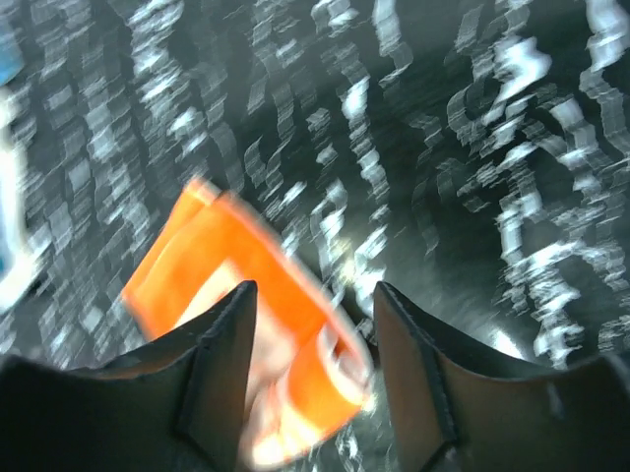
how much further does the gripper need to advance to be level with the orange towel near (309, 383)
No need to be exact. Say it as you would aloud.
Three centimetres.
